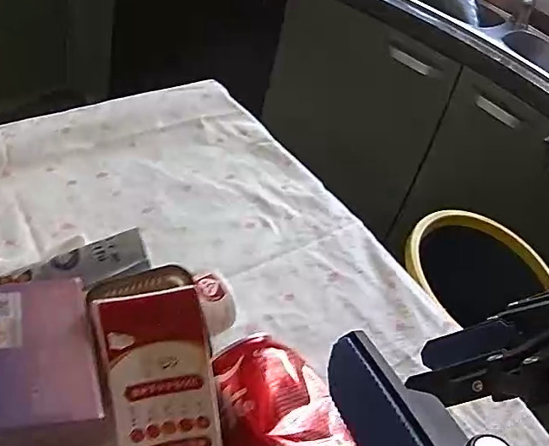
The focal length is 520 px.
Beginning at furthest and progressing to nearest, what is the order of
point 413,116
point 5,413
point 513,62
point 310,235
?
point 413,116 → point 513,62 → point 310,235 → point 5,413

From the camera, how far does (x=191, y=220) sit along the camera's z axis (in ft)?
1.448

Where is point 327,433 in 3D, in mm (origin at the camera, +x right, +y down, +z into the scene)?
(34, 111, 263)

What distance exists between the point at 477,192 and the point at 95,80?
125.6 cm

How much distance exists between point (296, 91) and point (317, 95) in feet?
0.185

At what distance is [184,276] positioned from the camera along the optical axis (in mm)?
308

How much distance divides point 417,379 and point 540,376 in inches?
2.61

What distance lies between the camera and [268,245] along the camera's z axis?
0.444 meters

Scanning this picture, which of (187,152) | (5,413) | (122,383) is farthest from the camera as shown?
(187,152)

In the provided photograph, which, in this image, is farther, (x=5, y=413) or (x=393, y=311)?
(x=393, y=311)

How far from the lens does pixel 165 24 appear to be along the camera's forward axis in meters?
1.291

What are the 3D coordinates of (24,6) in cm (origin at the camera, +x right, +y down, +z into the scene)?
(-76.2, -70.0, 140.8)

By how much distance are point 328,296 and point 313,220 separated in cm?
8.9

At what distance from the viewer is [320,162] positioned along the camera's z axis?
115.0cm

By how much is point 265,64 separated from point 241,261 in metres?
0.819

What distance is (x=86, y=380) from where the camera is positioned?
22.3 cm

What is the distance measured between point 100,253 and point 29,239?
0.106 metres

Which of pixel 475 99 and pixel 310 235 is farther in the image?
pixel 475 99

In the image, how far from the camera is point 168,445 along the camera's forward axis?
0.800 feet

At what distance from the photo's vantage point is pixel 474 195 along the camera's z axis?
0.932 meters

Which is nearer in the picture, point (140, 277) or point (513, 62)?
point (140, 277)

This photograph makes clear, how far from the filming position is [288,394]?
0.905 ft

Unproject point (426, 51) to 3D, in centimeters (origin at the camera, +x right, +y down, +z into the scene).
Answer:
(28.9, -29.8, 88.3)
